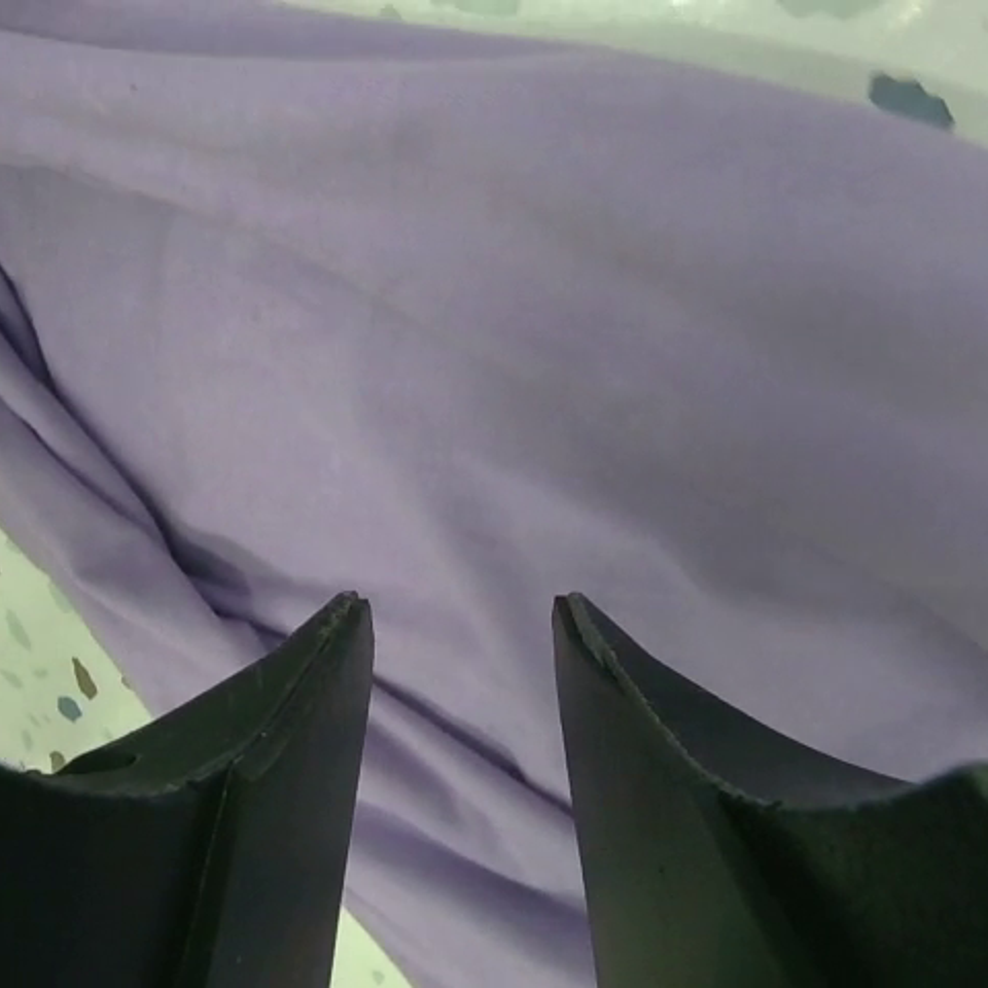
Q: How much more forward travel do the fingers need to be level with the purple cloth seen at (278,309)? Give it in m. Number only.
A: 0.079
Q: How much lateral travel brings the tool tip in line with the purple cloth? Give it in m. Number only. Use signs: + is right.
A: -0.044
